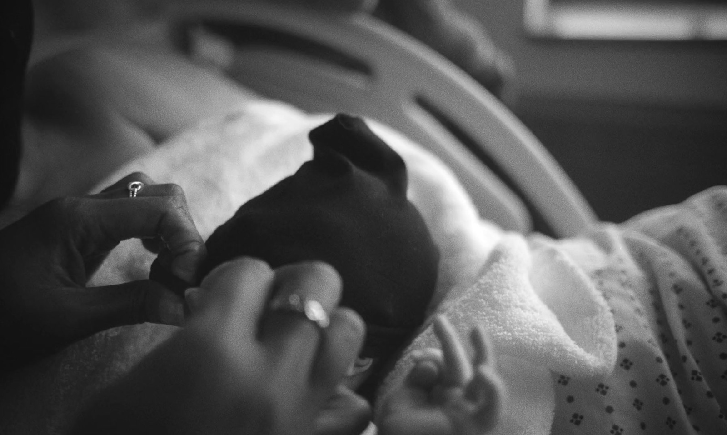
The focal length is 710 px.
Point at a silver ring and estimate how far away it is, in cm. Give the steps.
Pixel: (302, 309)
Edge pixels: (271, 300), (329, 318)
Size in pixels = √((329 − 271)² + (318 − 300)²) = 61 px
Actual size ≈ 2.2 cm
Depth = focal length × actual size / size in pixels = 710 × 2.2 / 61 = 25.6 cm
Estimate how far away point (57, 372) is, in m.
0.339
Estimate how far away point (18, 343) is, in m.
0.316
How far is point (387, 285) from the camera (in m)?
0.344
